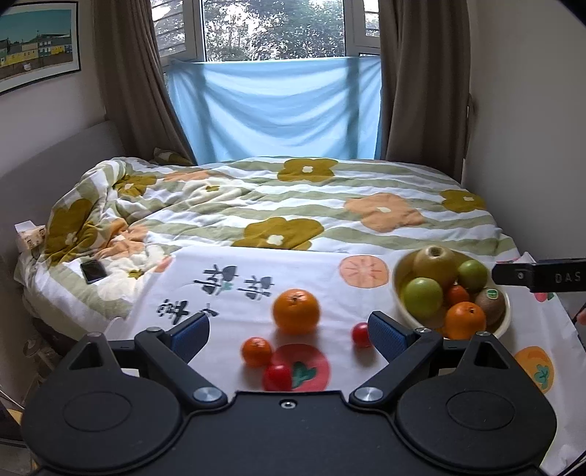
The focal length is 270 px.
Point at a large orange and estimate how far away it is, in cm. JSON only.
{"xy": [296, 309], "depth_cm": 32.0}
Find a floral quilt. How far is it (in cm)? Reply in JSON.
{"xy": [131, 212], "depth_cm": 101.4}
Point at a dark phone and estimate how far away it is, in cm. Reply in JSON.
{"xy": [92, 270], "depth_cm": 76.0}
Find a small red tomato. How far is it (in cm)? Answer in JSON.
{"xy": [277, 379], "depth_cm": 27.3}
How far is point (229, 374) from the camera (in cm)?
30.0
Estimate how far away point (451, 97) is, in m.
1.134
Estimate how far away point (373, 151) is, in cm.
159.3
